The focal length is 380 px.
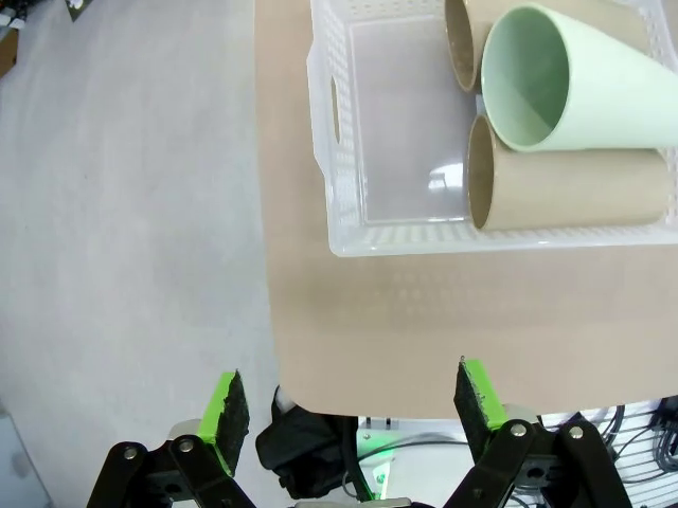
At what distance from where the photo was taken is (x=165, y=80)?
109.3 cm

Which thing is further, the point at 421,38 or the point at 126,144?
the point at 126,144

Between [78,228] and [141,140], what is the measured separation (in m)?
0.429

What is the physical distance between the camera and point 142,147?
114.2 cm

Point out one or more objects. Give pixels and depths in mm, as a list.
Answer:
- mint-green cup (577, 90): 142 mm
- white lattice basket (350, 229): 328 mm

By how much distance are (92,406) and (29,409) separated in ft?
1.913

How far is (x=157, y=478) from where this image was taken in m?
0.089

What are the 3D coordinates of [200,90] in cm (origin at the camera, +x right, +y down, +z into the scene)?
(-41.0, -54.3, 108.5)

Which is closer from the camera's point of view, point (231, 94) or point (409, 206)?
point (409, 206)

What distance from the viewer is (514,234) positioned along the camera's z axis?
25.9 cm

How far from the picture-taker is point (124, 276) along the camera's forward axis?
1230mm

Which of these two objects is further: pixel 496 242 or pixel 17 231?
pixel 17 231

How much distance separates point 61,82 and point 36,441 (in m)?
1.870

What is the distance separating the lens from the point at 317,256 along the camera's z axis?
352mm

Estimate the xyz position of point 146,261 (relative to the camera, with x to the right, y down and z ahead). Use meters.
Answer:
(-0.625, -0.001, 1.207)

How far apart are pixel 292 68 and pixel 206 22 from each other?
39.96 inches

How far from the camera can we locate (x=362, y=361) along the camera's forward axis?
365 mm

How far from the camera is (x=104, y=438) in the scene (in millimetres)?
1409
